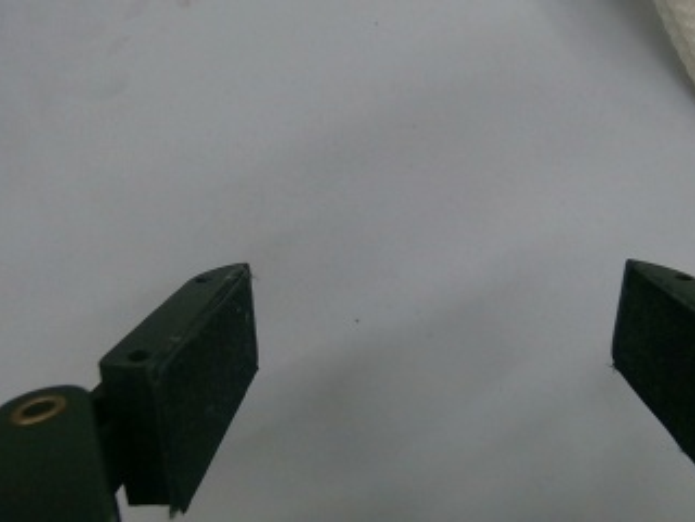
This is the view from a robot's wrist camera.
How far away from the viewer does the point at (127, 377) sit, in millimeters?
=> 66
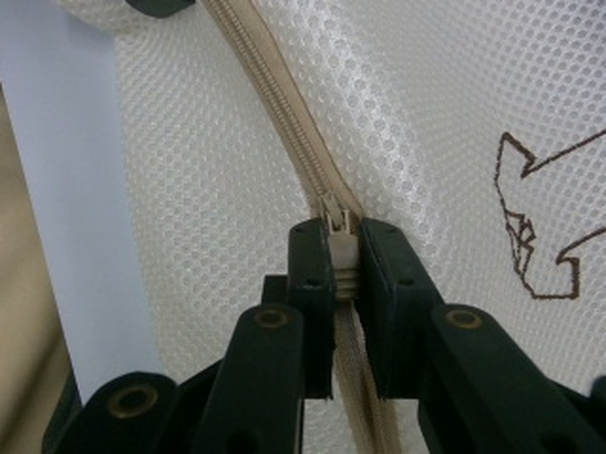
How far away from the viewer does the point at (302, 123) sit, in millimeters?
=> 94
